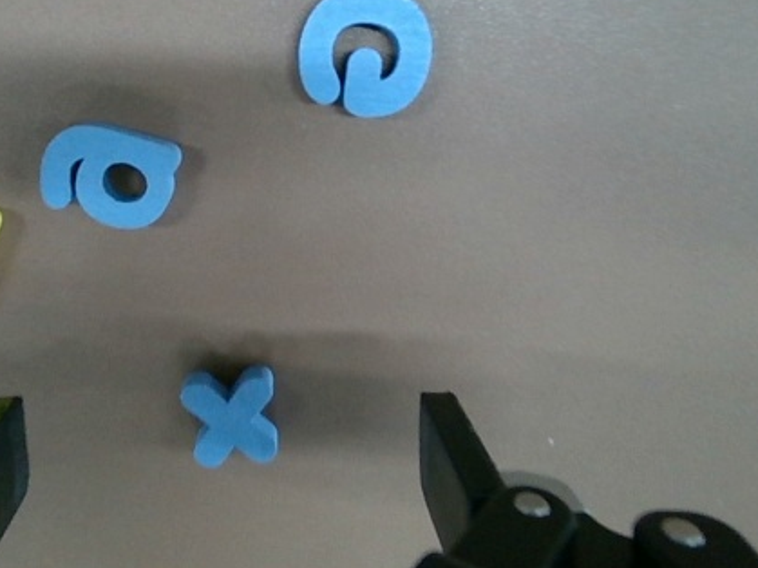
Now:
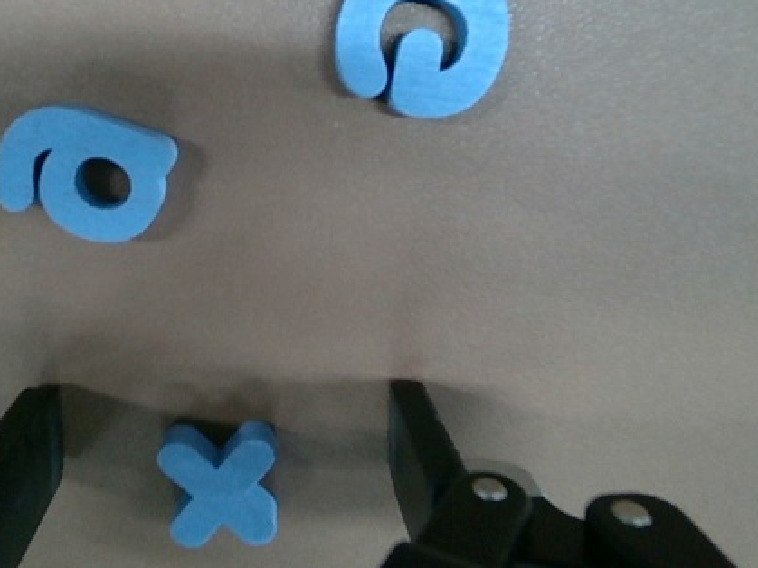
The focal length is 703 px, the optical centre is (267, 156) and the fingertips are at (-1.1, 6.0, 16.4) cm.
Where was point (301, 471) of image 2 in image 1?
[295, 401]
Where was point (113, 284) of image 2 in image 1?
[137, 262]
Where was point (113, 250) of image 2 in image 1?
[135, 235]
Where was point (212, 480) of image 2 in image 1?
[224, 412]
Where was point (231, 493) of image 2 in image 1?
[240, 422]
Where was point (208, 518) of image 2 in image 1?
[223, 443]
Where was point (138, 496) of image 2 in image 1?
[166, 428]
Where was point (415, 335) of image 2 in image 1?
[379, 290]
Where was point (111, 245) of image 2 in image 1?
[134, 230]
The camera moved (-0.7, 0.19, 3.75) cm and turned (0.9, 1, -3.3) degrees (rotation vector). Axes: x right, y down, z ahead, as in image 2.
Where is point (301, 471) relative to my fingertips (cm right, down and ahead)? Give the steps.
Same point in image 1: (295, 401)
Lens distortion: small
With the camera's turn undone = (295, 401) rotated by (-0.9, -1, 3.3) degrees = (268, 414)
Shift in y = 414 − 471 = -57 px
Pixels from centre = 414 − 156 = 258 px
Depth = (focal length × move down − pixels from centre × move ahead) / shift = (703 × 0.19 − 258 × 3.75) / (-57) = (133.57 − 967.5) / (-57) = -833.93 / (-57) = 14.6 cm
Right of the camera = (x − centre x) × depth / focal length = (301 − 267) × 14.6 / 703 = 0.7 cm
Down from the camera = (y − centre y) × depth / focal length = (471 − 156) × 14.6 / 703 = 6.5 cm
From the fingertips = (right, down, depth) − fingertips = (0.7, 6.5, 14.6) − (-1.1, 6.0, 16.4) = (1.8, 0.5, -1.8) cm
Between the fingers? yes
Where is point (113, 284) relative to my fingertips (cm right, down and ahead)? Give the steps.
Same point in image 1: (137, 262)
Lens distortion: small
With the camera's turn undone = (137, 262) rotated by (-0.9, -1, 3.3) degrees = (118, 266)
Shift in y = 266 − 284 = -18 px
Pixels from centre = 266 − 156 = 110 px
Depth = (focal length × move down − pixels from centre × move ahead) / shift = (703 × 0.19 − 110 × 3.75) / (-18) = (133.57 − 412.5) / (-18) = -278.93 / (-18) = 15.5 cm
Right of the camera = (x − centre x) × depth / focal length = (113 − 267) × 15.5 / 703 = -3.4 cm
Down from the camera = (y − centre y) × depth / focal length = (284 − 156) × 15.5 / 703 = 2.8 cm
From the fingertips = (right, down, depth) − fingertips = (-3.4, 2.8, 15.5) − (-1.1, 6.0, 16.4) = (-2.3, -3.2, -0.9) cm
Between the fingers? no
